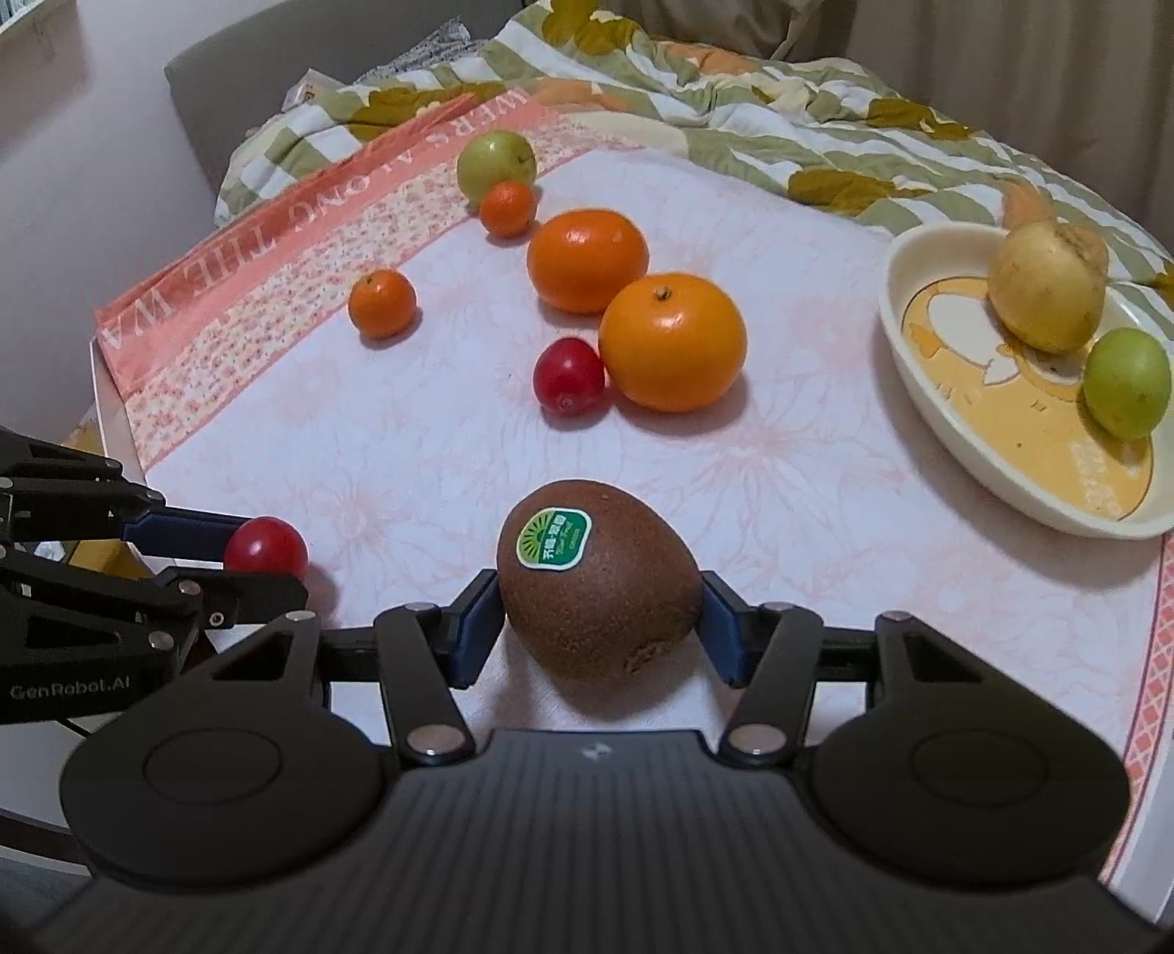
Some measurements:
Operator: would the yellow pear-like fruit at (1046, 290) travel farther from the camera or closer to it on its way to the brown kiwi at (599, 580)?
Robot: closer
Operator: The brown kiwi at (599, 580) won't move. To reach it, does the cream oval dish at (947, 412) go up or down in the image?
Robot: down
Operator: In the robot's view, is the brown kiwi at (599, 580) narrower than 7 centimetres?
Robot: yes
